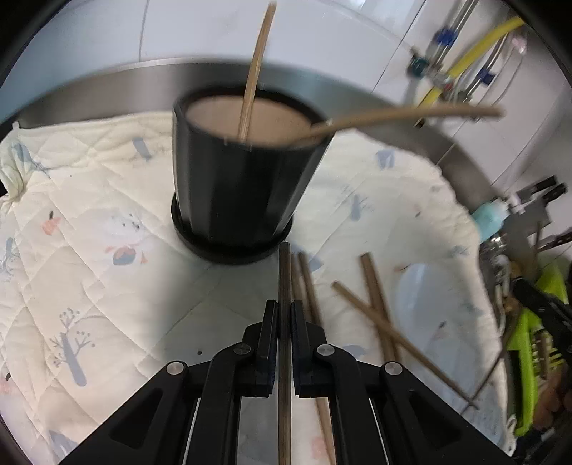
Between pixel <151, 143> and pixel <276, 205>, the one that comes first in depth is pixel <276, 205>.
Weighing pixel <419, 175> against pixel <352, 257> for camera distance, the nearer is pixel <352, 257>.
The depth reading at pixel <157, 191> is 18.9 cm.
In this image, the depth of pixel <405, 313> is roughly 20.4 cm.
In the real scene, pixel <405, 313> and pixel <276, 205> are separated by 17.9 cm, point to point.
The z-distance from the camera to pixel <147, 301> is 13.9 cm.
